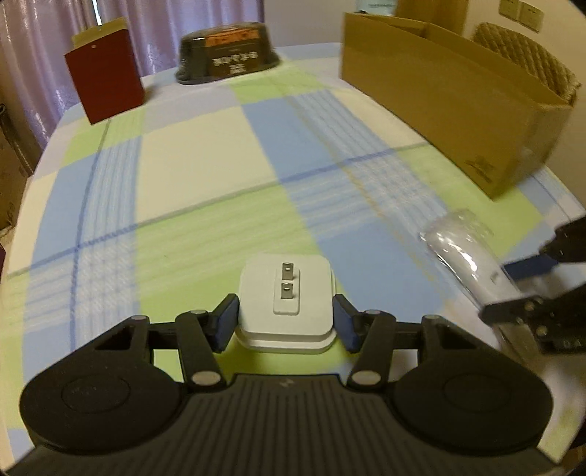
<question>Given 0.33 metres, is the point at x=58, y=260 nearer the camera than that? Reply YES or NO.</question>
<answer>YES</answer>
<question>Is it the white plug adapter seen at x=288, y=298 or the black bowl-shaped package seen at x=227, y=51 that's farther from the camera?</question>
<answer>The black bowl-shaped package</answer>
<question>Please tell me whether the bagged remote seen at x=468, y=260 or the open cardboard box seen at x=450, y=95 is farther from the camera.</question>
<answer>The open cardboard box</answer>
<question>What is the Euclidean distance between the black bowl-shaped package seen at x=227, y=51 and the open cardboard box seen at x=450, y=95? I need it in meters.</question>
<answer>0.36 metres</answer>
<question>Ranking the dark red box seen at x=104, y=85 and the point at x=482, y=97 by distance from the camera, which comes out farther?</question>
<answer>The dark red box seen at x=104, y=85</answer>
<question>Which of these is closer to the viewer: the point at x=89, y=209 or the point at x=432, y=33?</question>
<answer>The point at x=89, y=209</answer>
